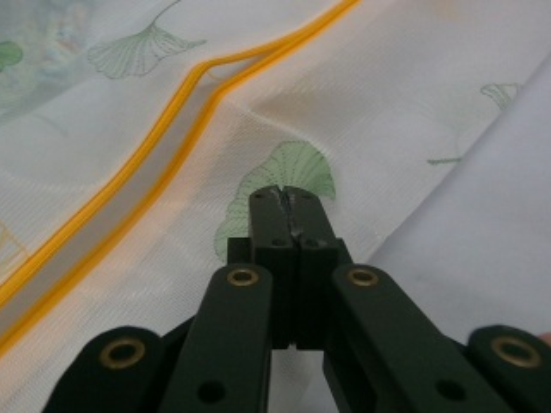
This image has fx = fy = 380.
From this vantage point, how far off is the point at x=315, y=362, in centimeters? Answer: 9.1 cm
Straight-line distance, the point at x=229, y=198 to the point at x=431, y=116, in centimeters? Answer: 9.0 cm
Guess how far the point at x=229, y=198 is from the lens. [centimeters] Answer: 12.5 cm
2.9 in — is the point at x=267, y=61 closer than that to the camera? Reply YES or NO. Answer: NO
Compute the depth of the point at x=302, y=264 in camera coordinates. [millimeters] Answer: 77 mm
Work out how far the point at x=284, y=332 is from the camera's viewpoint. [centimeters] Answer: 8.1 cm
